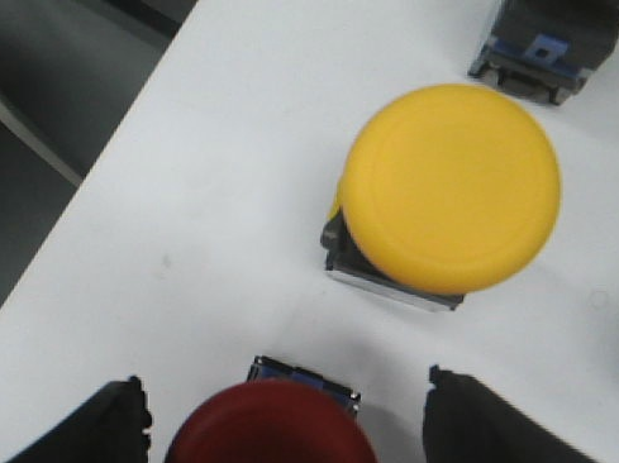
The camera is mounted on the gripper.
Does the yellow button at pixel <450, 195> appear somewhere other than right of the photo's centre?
no

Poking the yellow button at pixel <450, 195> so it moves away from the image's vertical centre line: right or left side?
left

